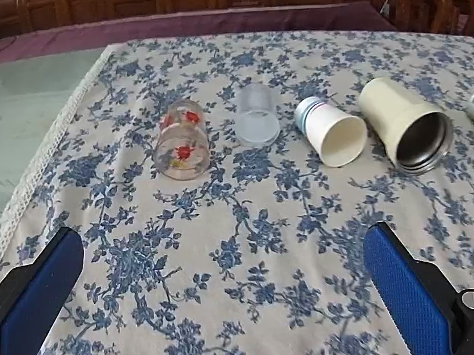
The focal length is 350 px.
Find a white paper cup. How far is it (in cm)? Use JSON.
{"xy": [336, 135], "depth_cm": 40.8}
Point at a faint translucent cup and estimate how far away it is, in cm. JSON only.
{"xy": [257, 127], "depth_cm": 45.6}
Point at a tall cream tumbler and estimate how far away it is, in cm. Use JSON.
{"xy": [389, 114], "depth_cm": 39.7}
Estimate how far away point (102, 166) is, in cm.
45.9
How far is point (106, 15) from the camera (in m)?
1.419
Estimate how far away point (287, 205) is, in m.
0.381
